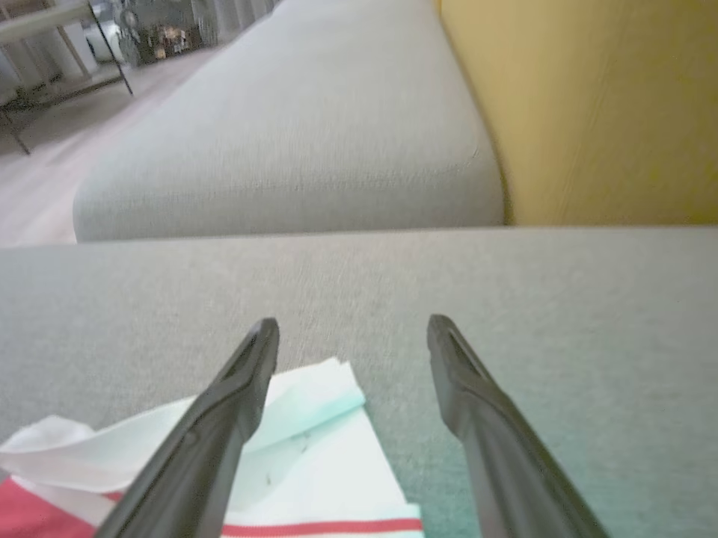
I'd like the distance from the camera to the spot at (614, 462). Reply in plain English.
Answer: About 5.1 inches from the camera.
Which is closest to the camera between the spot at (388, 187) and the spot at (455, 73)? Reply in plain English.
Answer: The spot at (388, 187) is nearer the lens.
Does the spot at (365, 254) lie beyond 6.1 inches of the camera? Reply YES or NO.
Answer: YES.
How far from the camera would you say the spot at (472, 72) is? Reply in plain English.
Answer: Looks like 25.0 inches.
